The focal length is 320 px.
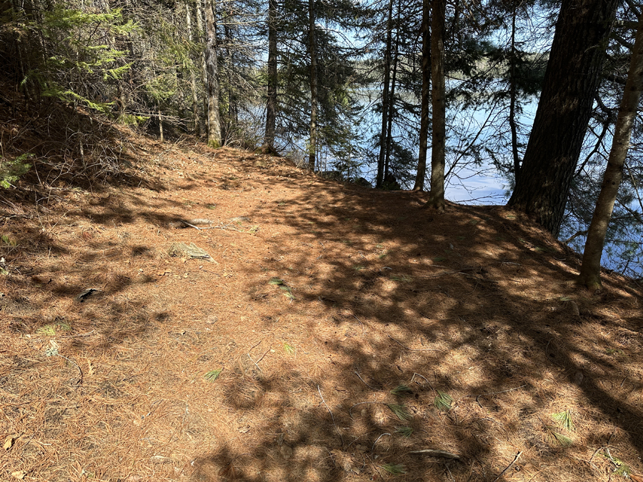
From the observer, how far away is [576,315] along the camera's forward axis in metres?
3.31

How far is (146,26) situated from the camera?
771 cm

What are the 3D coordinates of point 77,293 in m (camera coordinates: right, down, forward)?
(-2.30, 0.49, 3.04)

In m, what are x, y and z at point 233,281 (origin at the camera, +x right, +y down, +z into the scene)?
(-1.05, 0.49, 3.84)

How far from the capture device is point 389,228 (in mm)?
5484

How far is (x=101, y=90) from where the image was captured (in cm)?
540

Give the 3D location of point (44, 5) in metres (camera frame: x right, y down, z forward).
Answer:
(-3.86, -3.29, 4.48)

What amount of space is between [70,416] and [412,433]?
2.33m

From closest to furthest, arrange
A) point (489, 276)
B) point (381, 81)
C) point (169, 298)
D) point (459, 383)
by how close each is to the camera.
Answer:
point (459, 383), point (169, 298), point (489, 276), point (381, 81)

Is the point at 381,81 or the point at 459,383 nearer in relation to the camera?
the point at 459,383

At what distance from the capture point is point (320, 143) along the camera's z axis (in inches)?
508

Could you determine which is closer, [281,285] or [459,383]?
[459,383]

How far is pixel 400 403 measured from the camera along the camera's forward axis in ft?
8.36

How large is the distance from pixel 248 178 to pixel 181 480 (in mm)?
7332

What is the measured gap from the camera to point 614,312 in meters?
3.38

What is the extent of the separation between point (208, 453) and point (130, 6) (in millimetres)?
9200

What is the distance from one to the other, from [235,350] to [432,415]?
1.70 meters

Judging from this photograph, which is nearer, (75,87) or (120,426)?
(120,426)

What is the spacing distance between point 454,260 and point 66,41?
5956 mm

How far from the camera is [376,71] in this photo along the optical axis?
1230 centimetres

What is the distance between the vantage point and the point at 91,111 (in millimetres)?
5824

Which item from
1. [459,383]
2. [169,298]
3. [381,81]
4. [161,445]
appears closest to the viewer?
[161,445]

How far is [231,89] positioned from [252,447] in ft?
47.0
